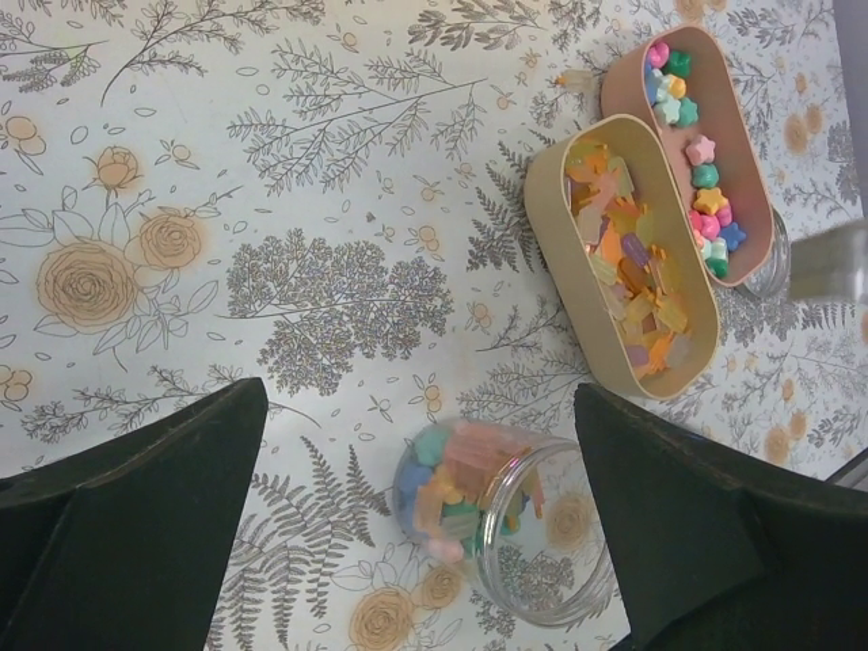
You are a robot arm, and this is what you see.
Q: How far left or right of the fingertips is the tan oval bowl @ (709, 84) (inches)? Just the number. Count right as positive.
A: 8.7
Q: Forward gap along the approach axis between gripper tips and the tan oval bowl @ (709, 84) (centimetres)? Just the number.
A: 32.4
